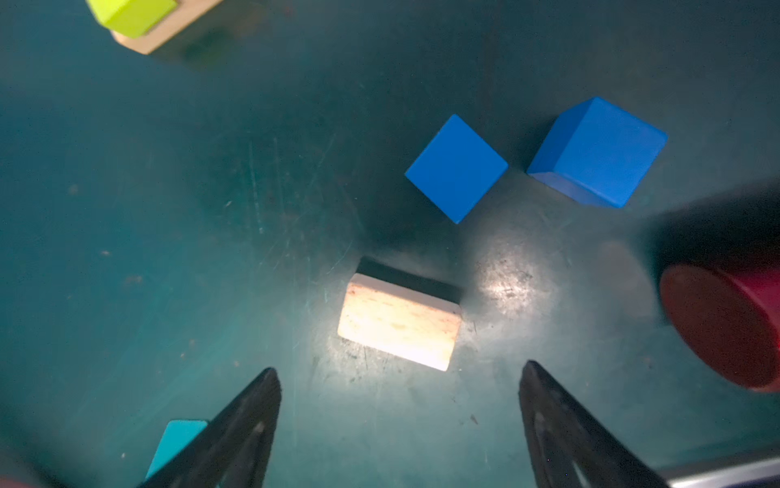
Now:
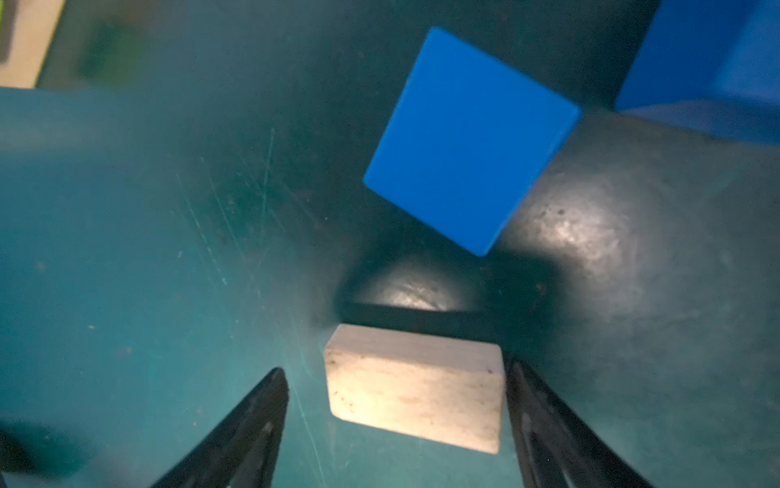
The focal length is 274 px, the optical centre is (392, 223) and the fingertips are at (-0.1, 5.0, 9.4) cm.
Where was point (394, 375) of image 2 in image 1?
[394, 306]
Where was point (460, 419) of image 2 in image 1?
[429, 343]
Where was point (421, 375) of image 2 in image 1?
[411, 308]
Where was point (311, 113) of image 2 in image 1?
[363, 132]
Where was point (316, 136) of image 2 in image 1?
[363, 146]
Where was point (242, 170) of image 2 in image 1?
[304, 154]
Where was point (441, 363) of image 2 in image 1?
[426, 303]
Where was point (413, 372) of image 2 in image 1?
[407, 306]
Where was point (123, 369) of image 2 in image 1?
[123, 297]
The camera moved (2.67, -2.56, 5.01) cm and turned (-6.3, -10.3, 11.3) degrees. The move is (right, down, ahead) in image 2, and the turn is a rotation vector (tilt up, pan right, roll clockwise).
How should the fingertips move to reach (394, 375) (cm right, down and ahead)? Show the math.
In image 1: (394, 306)
Lens distortion: small
Without the rotation = (394, 306) rotated by (6.3, 10.3, -11.3) degrees = (456, 269)
Disparity in y = 269 − 375 = -106 px
Pixels from centre = 269 − 223 = 46 px
Depth = (focal length × move down − pixels from centre × move ahead) ÷ disparity = (274 × (-2.56) − 46 × 5.01) ÷ (-106) = (-701.44 − 230.46) ÷ (-106) = -931.9 ÷ (-106) = 8.8 cm
Right of the camera ≈ 0.1 cm
Down from the camera ≈ 4.5 cm
From the fingertips = (right, down, depth) − fingertips = (0.1, 4.5, 8.8) − (-0.1, 5.0, 9.4) = (0.2, -0.5, -0.6) cm
Is that point where the fingertips would close? yes
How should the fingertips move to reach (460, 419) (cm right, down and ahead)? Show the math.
In image 1: (429, 343)
Lens distortion: small
Without the rotation = (429, 343) rotated by (6.3, 10.3, -11.3) degrees = (499, 299)
Disparity in y = 299 − 419 = -120 px
Pixels from centre = 299 − 223 = 76 px
Depth = (focal length × move down − pixels from centre × move ahead) ÷ disparity = (274 × (-2.56) − 76 × 5.01) ÷ (-120) = (-701.44 − 380.76) ÷ (-120) = -1082.2 ÷ (-120) = 9.0 cm
Right of the camera ≈ 2.2 cm
Down from the camera ≈ 6.0 cm
From the fingertips = (right, down, depth) − fingertips = (2.2, 6.0, 9.0) − (-0.1, 5.0, 9.4) = (2.3, 1.0, -0.4) cm
Is that point where the fingertips would close? maybe
